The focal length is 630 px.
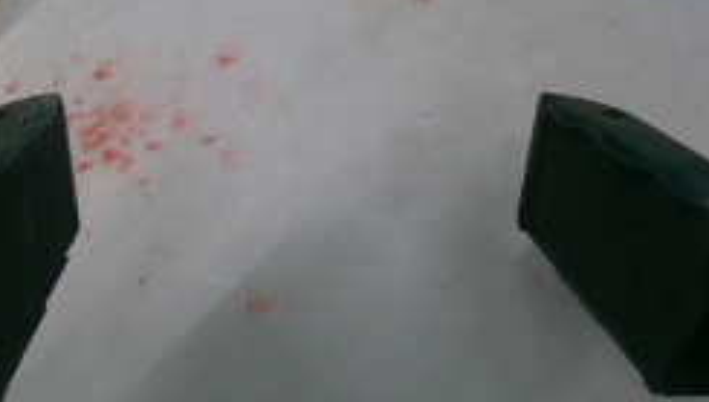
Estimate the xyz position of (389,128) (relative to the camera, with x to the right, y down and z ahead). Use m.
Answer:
(0.006, -0.014, 0.126)

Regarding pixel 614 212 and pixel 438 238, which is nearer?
pixel 614 212

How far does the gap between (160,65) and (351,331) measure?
78 millimetres

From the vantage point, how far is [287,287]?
11.6 cm

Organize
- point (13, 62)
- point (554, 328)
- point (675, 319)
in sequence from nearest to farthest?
point (675, 319) < point (554, 328) < point (13, 62)

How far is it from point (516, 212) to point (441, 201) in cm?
1.3

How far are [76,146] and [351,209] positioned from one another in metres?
0.07

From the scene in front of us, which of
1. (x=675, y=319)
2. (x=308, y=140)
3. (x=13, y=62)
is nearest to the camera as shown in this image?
(x=675, y=319)

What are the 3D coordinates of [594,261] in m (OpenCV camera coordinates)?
(0.031, 0.008, 0.089)

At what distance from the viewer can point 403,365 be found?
107 millimetres

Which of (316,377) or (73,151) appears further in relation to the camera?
(73,151)

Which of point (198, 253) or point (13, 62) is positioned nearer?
point (198, 253)

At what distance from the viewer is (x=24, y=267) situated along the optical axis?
7.7 cm

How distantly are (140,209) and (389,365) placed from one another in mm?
60

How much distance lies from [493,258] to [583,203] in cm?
2.7

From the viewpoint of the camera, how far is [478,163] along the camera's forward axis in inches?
4.72

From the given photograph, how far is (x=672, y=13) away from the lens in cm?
12.6

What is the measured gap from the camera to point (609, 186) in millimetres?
83

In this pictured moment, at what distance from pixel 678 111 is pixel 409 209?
0.162 feet

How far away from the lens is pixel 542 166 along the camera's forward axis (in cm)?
9.1

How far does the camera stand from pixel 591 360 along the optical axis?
0.10m

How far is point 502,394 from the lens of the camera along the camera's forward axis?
10.3 centimetres

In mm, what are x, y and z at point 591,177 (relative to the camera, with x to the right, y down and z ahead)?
(30, -3, 85)
